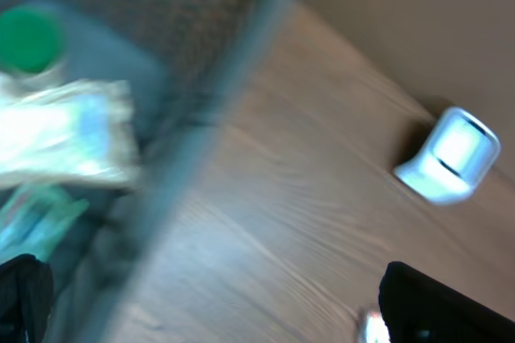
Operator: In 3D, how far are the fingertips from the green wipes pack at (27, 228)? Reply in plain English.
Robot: Looks like 35.5 cm.
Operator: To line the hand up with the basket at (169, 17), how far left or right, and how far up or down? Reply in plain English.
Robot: The offset is 5.0 cm left and 3.4 cm up.
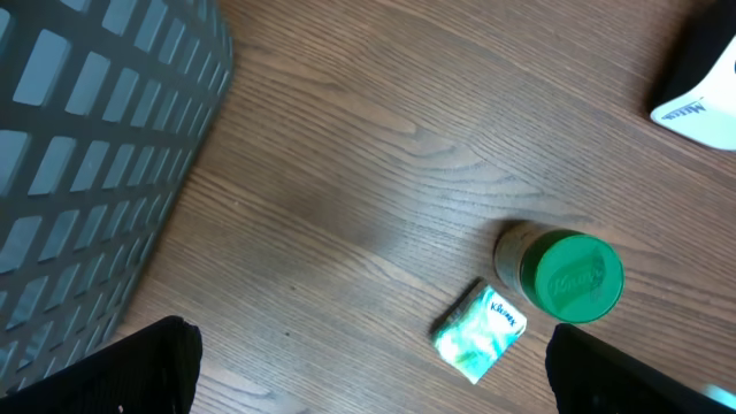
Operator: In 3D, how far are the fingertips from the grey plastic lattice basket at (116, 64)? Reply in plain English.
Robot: Looks like 15.9 cm.
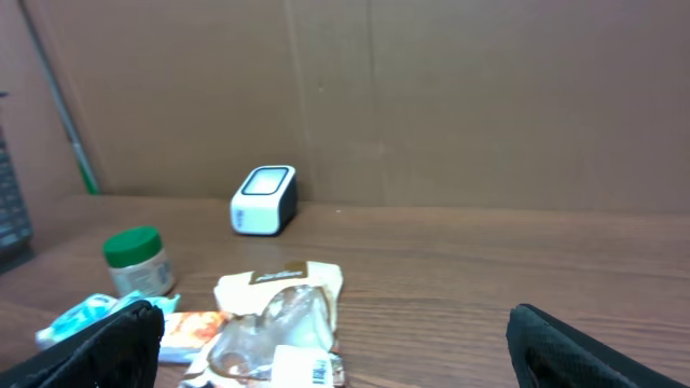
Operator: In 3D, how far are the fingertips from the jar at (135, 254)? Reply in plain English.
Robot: Looks like 41.9 cm.
